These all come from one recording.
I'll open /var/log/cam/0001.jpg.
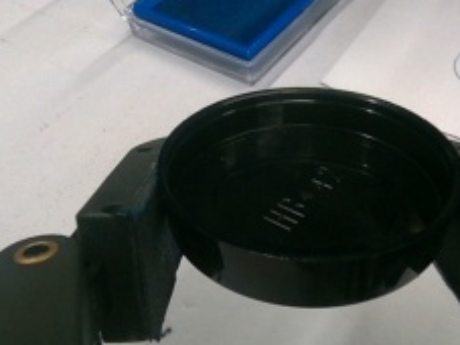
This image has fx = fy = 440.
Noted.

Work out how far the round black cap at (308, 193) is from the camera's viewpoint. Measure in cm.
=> It's about 10.8 cm away.
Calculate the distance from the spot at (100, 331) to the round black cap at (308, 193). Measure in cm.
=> Straight line: 5.6 cm.
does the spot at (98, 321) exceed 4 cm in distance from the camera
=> Yes
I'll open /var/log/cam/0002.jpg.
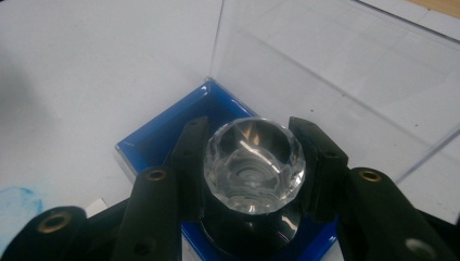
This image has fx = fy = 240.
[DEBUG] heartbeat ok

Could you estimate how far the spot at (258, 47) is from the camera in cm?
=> I'd estimate 22.4 cm.
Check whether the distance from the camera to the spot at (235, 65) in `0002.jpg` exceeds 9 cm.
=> Yes
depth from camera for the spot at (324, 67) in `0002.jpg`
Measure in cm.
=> Approximately 20.5 cm.
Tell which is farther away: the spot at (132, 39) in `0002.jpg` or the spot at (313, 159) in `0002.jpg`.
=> The spot at (132, 39) in `0002.jpg` lies farther out.
